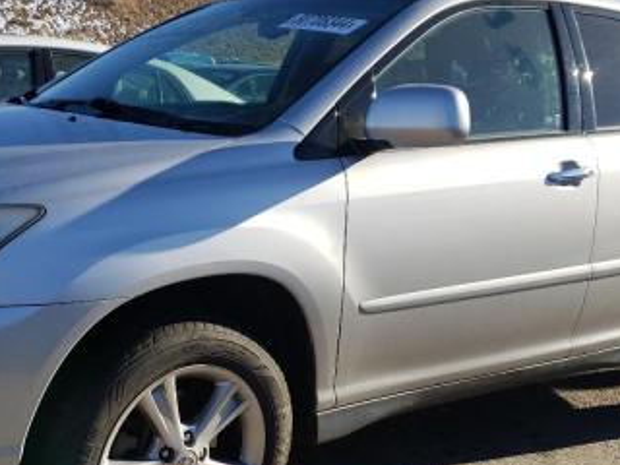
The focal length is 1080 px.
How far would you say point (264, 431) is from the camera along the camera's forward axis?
315 cm

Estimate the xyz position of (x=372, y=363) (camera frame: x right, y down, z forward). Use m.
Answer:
(0.20, 0.41, 3.41)

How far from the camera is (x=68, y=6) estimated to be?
116ft

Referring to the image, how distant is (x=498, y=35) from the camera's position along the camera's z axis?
3924 mm

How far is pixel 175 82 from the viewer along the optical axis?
386cm

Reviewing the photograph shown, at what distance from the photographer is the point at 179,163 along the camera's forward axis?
3.02 metres

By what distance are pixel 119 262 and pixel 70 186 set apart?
250 millimetres

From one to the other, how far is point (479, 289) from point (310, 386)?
0.70 meters

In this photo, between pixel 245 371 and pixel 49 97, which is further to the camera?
pixel 49 97

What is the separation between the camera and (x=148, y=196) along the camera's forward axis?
114 inches

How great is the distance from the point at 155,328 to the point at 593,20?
2.32 m

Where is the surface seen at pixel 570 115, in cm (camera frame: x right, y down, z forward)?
(95, -43, 402)

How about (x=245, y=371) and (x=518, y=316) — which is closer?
(x=245, y=371)

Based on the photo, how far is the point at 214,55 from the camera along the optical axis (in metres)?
3.95

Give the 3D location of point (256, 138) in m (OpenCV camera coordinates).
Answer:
(-0.16, -0.28, 3.20)

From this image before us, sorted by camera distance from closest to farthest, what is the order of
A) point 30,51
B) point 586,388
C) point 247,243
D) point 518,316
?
point 247,243
point 518,316
point 586,388
point 30,51

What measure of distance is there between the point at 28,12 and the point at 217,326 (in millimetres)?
32027

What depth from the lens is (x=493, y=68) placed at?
12.7ft

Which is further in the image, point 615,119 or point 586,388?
point 586,388

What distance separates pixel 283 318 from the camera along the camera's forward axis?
323cm

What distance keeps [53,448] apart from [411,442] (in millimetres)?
1976

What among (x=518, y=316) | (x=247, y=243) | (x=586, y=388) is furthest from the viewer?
(x=586, y=388)

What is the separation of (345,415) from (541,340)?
0.91m
